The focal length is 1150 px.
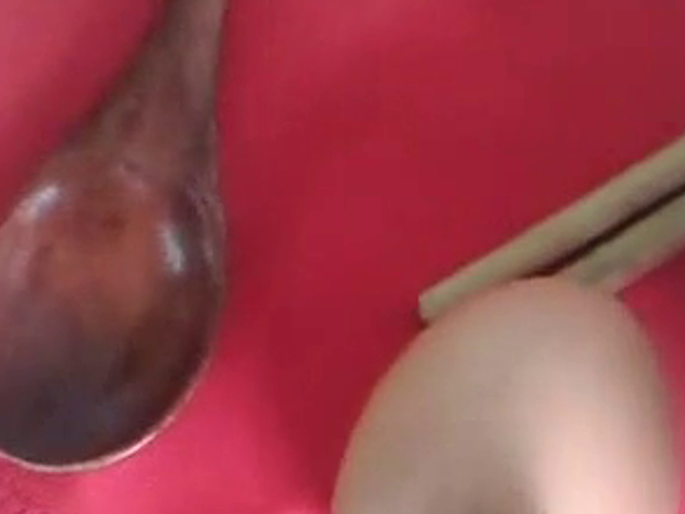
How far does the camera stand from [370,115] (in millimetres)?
180

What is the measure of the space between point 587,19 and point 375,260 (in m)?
0.048

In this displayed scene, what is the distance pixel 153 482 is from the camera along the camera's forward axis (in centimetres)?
18.0

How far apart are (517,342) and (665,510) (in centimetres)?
2.7

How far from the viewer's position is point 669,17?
6.77 inches

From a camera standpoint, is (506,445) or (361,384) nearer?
(506,445)

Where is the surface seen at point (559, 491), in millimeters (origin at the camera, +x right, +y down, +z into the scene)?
(25, 27, 134)

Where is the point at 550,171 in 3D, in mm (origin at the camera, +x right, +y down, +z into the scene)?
(31, -13, 173)

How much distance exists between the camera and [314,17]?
0.183m

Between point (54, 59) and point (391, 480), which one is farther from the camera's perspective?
point (54, 59)

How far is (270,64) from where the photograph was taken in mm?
184

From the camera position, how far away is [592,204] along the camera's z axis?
17.0 cm

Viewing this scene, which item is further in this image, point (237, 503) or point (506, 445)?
point (237, 503)

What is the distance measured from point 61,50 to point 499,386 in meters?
0.096

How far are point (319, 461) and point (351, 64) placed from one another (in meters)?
0.062

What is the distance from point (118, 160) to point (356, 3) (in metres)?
0.045

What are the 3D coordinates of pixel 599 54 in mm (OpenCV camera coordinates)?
(38, -30, 174)

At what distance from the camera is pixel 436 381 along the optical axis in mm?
142

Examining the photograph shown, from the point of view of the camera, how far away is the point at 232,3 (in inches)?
7.31

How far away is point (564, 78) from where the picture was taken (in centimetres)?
17.4
